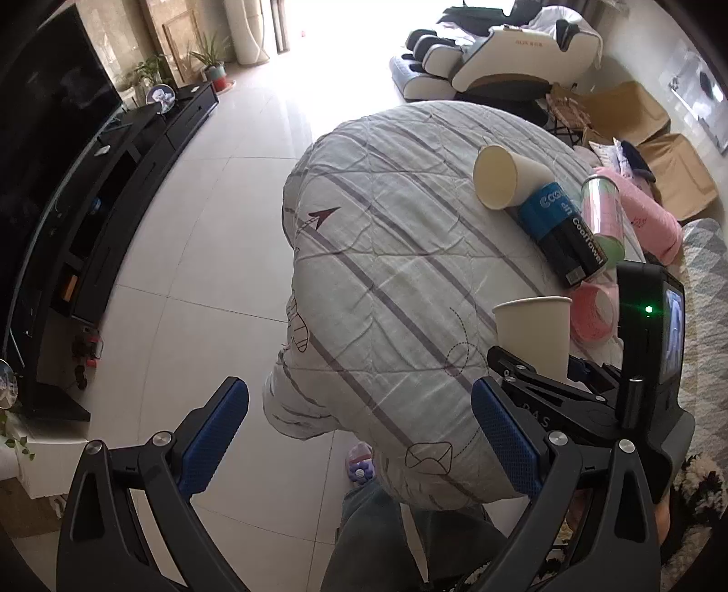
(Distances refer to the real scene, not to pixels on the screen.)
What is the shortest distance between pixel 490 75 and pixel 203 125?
178.8 centimetres

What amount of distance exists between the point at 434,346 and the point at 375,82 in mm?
2009

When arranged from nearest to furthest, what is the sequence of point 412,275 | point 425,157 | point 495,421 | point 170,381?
point 495,421 < point 412,275 < point 425,157 < point 170,381

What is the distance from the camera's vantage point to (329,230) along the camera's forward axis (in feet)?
0.883

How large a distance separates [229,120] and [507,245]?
177.5 cm

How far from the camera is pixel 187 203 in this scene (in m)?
1.115

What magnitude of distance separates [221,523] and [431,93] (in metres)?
2.429

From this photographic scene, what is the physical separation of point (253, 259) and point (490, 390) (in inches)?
42.19

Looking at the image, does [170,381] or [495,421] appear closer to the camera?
[495,421]

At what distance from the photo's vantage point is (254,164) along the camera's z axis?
1.207m

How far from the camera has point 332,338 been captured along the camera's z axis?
0.766 ft

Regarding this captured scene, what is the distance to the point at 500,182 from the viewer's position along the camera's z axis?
0.841 feet

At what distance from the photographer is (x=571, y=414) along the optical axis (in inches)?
3.96

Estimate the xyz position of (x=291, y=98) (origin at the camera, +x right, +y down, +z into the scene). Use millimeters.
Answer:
(-452, -1262, 1427)

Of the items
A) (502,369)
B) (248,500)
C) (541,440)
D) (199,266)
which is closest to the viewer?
(541,440)

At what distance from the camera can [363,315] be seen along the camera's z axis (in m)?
0.240

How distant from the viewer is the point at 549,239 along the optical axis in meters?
0.250

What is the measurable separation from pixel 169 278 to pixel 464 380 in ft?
3.936

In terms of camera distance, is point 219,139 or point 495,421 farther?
point 219,139

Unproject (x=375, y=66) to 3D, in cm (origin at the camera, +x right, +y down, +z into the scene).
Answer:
(10.2, -177.1, 163.4)

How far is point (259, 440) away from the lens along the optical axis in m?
0.818

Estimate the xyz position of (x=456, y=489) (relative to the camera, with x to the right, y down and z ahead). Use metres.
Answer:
(0.086, 0.177, 0.203)

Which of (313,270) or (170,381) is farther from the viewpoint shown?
(170,381)
